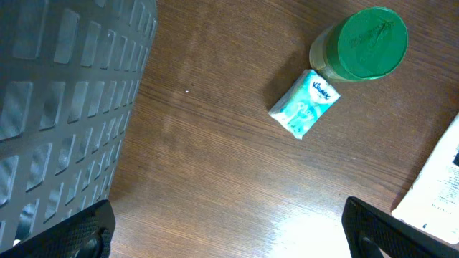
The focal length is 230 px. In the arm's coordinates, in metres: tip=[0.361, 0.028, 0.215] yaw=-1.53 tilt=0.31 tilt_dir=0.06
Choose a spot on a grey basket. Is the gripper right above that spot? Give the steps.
Grey basket: pixel (65, 94)
Where the gripper would land: (230, 129)
Gap right in the image ≈ -0.090 m
Gap up in the image ≈ 0.048 m
Image right, in the arm's axes = (cos(yaw), sin(yaw)) = (cos(-1.53), sin(-1.53)) = (0.041, -0.999)
Image up, in the arm's axes = (-sin(yaw), cos(yaw)) = (0.999, 0.041)
Move = gap right × image right + gap up × image up = -0.090 × (0.041, -0.999) + 0.048 × (0.999, 0.041) = (0.044, 0.092) m
Goal = tip + move = (0.361, 0.028) + (0.044, 0.092) = (0.405, 0.120) m
Distance to move = √(0.044² + 0.092²) = 0.102 m
Lined up (within 0.02 m)? 0.102 ≥ 0.02, so no
